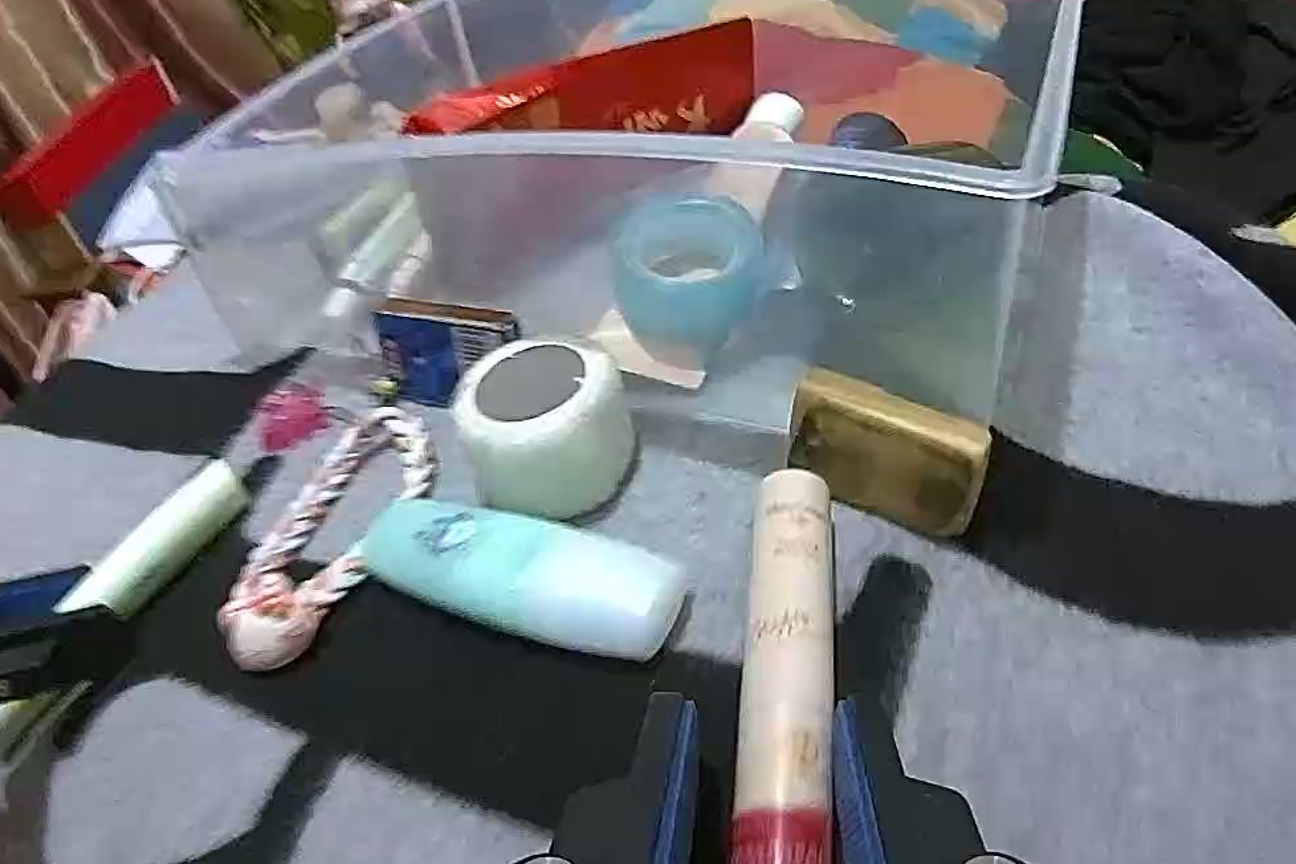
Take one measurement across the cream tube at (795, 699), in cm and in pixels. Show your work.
Actual span ~ 1.4 cm
Opposite edges: (740, 699), (834, 699)
Span in pixels = 834 - 740 = 94 px
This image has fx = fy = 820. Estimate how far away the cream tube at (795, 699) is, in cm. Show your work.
Depth = focal length * actual span / span in pixels = 820 * 1.4 / 94 = 12.2 cm
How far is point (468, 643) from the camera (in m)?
0.156
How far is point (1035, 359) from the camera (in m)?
0.198
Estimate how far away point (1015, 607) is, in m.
0.153
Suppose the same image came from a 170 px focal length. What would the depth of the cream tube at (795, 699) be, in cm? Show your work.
Depth = focal length * actual span / span in pixels = 170 * 1.4 / 94 = 2.5 cm
